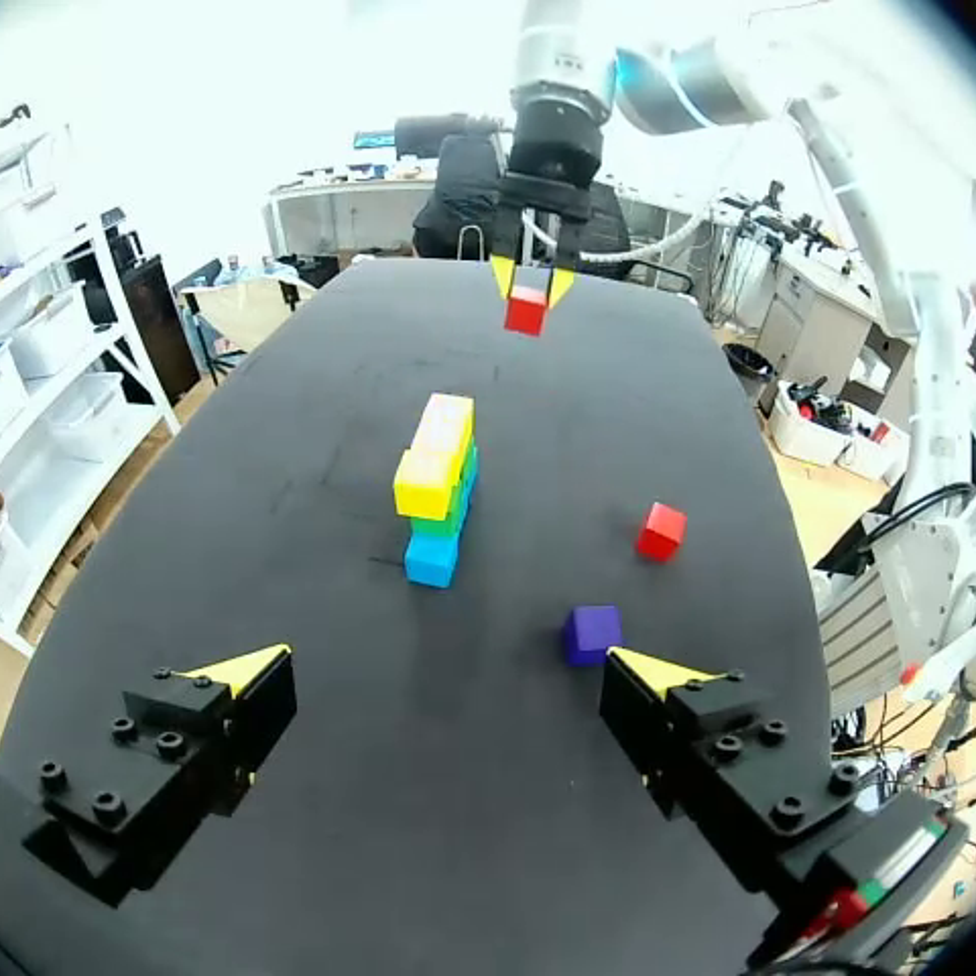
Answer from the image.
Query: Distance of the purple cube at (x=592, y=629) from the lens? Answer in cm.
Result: 24.8 cm.
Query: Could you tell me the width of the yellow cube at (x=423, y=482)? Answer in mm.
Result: 32 mm.
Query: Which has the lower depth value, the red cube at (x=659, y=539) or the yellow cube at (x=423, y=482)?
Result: The yellow cube.
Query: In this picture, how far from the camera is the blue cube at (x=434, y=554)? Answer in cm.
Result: 28.6 cm.
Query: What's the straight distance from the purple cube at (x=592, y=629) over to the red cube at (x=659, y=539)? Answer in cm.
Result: 10.1 cm.
